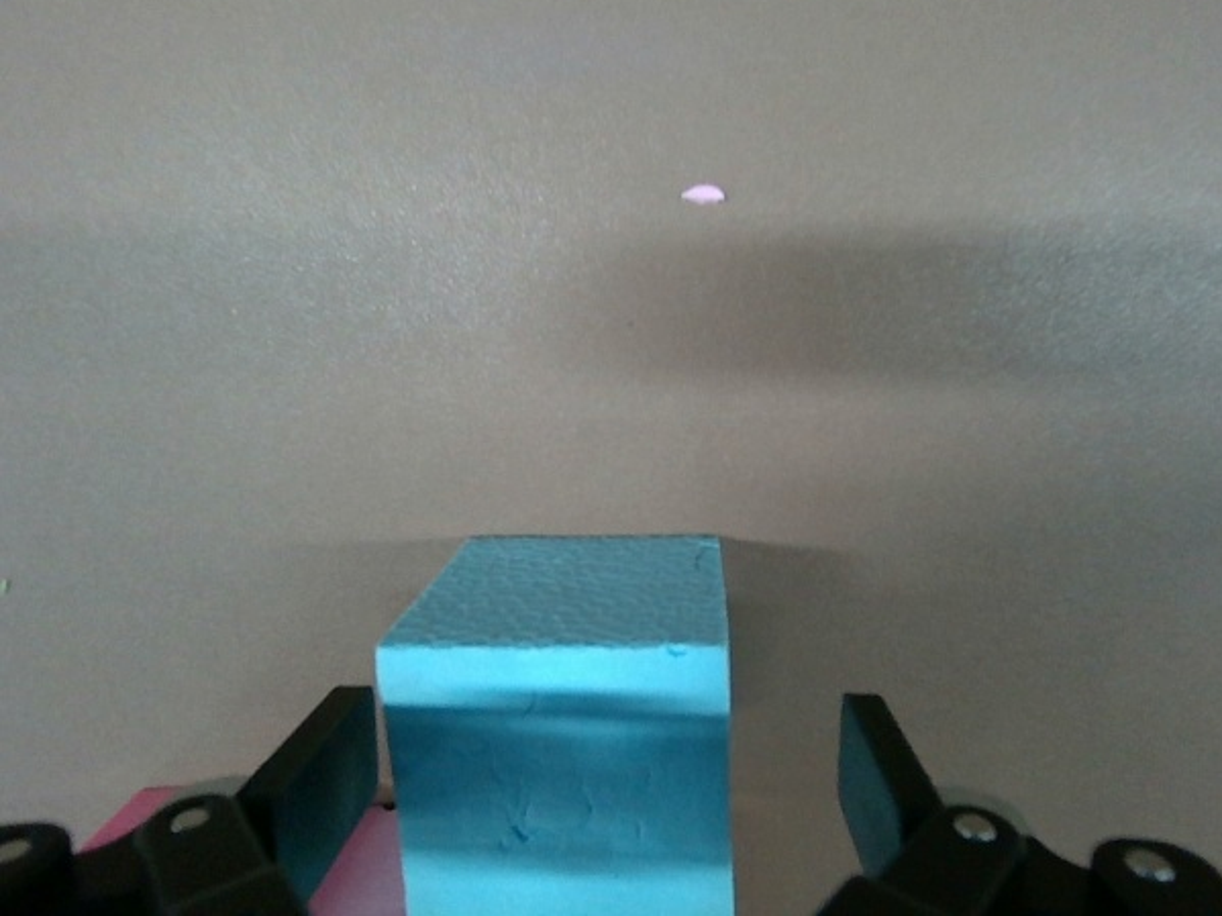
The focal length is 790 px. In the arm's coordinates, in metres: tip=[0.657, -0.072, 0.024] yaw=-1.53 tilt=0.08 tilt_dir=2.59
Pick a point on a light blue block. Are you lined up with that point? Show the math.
Light blue block: at (555, 735)
Spot straight below the gripper: (609, 734)
Offset right in the picture ≈ -0.005 m
Offset up in the picture ≈ 0.017 m
Picture right, in the arm's axes = (cos(yaw), sin(yaw)) = (cos(-1.53), sin(-1.53)) = (0.041, -0.999)
Picture up, in the arm's axes = (-sin(yaw), cos(yaw)) = (0.999, 0.041)
Move = offset right × picture right + offset up × picture up = -0.005 × (0.041, -0.999) + 0.017 × (0.999, 0.041) = (0.017, 0.006) m
Goal = tip + move = (0.657, -0.072) + (0.017, 0.006) = (0.674, -0.066) m
Length of the move = √(0.017² + 0.006²) = 0.018 m
Lined up (within 0.02 m)? 0.018 < 0.02, so yes
